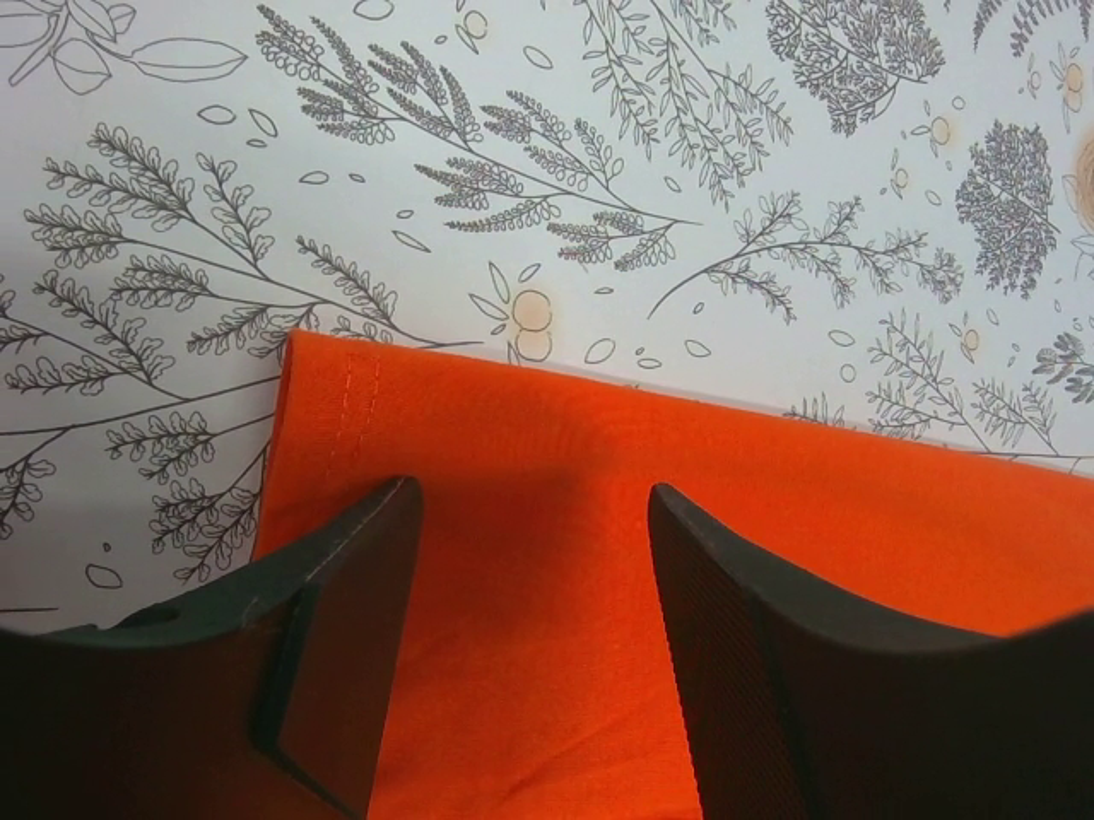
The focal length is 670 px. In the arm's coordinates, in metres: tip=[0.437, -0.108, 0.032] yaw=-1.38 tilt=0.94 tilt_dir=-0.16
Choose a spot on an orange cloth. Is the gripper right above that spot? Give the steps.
Orange cloth: at (537, 713)
Going straight down, the gripper lands at: (505, 490)
Gap right in the picture ≈ 0.010 m
Gap up in the picture ≈ -0.057 m
Picture right, in the arm's axes = (cos(yaw), sin(yaw)) = (cos(-1.38), sin(-1.38)) = (0.190, -0.982)
Picture up, in the arm's axes = (-sin(yaw), cos(yaw)) = (0.982, 0.190)
Move = gap right * picture right + gap up * picture up = 0.010 * (0.190, -0.982) + (-0.057) * (0.982, 0.190) = (-0.054, -0.021) m
Goal = tip + move = (0.437, -0.108) + (-0.054, -0.021) = (0.383, -0.129) m
Length of the move = sqrt((-0.054)^2 + (-0.021)^2) = 0.058 m
Lined up (within 0.02 m)? 0.058 >= 0.02, so no
